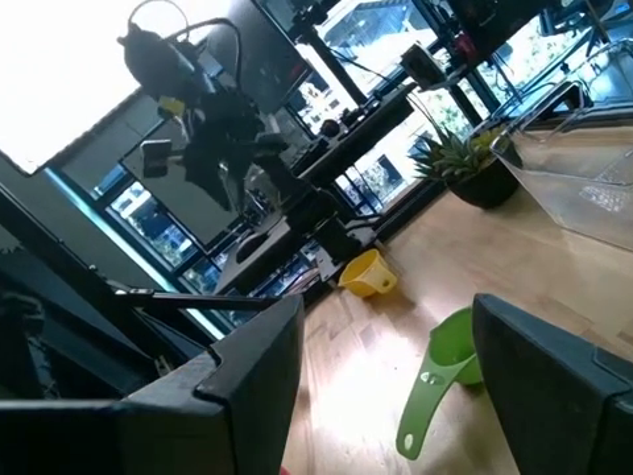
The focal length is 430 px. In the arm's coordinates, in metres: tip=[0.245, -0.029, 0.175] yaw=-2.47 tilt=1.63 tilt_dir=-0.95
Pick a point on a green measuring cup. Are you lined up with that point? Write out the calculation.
Green measuring cup: at (454, 368)
Spot straight below the gripper: below the image
Offset right in the image ~ -0.034 m
Offset up in the image ~ 0.190 m
Image right, in the arm's axes = (cos(yaw), sin(yaw)) = (cos(-2.47), sin(-2.47)) = (-0.783, -0.622)
Image up, in the arm's axes = (-sin(yaw), cos(yaw)) = (0.622, -0.783)
Move = offset right * image right + offset up * image up = -0.034 * (-0.783, -0.622) + 0.190 * (0.622, -0.783) = (0.145, -0.128) m
New position = tip + move = (0.245, -0.029) + (0.145, -0.128) = (0.390, -0.157) m
Length of the move = sqrt(0.145**2 + (-0.128)**2) = 0.193 m
Lined up (within 0.02 m)? 0.193 >= 0.02, so no
